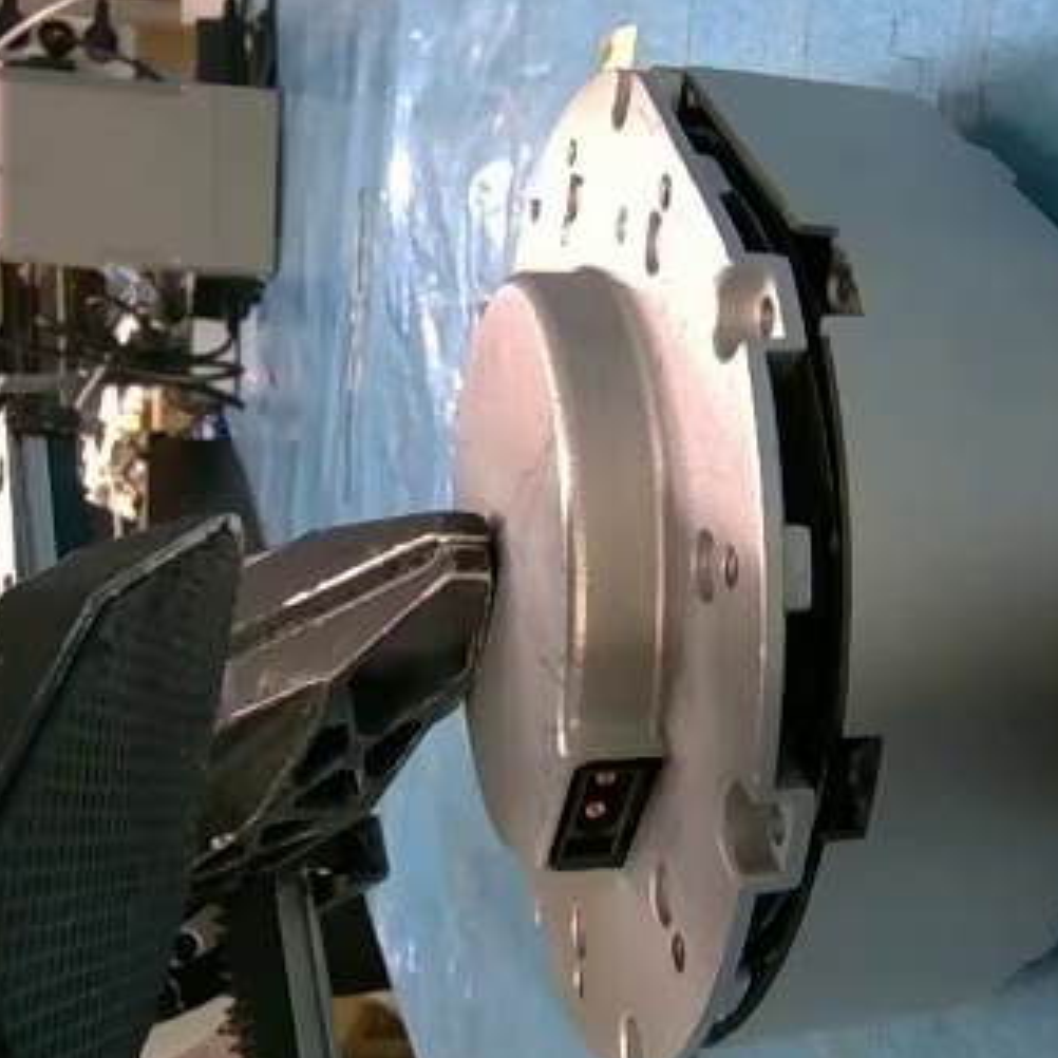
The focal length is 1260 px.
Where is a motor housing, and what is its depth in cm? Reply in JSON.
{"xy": [961, 568], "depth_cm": 9.0}
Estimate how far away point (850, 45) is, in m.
0.16
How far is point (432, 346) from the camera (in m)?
0.37
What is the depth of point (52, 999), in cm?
6.5
